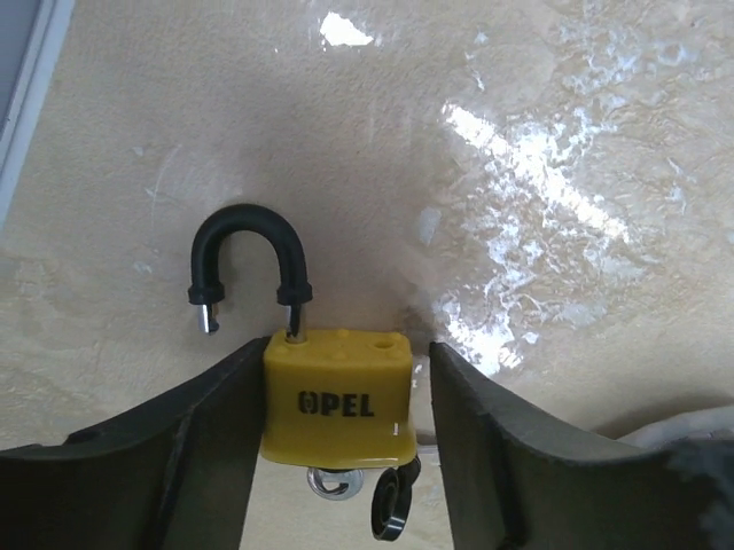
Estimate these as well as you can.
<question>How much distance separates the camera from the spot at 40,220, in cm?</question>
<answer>Close to 13.5 cm.</answer>
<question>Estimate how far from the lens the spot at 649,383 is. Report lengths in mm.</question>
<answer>Estimated at 165 mm.</answer>
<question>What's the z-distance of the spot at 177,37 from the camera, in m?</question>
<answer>0.118 m, roughly.</answer>
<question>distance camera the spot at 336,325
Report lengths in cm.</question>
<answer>15.2 cm, roughly.</answer>
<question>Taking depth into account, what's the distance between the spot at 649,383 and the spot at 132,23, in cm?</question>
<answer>Around 20.4 cm.</answer>
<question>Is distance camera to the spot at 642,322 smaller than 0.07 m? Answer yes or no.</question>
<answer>no</answer>
